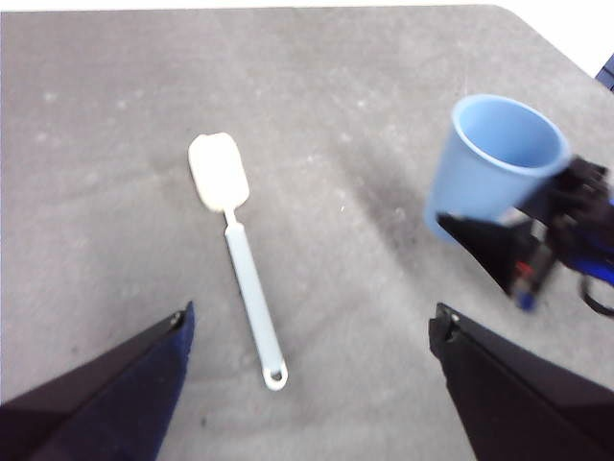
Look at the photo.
Input: If tape were laid horizontally from the left edge of the picture, which would it reach only using more tape, the handle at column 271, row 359 or the ribbed light blue cup? Answer in JSON.
Output: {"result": "the ribbed light blue cup"}
Input: An instruction says 'move ___ from the ribbed light blue cup to reach the handle' in the camera's view. Which word would make it wrong, left or right? Answer in JSON.
Output: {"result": "right"}
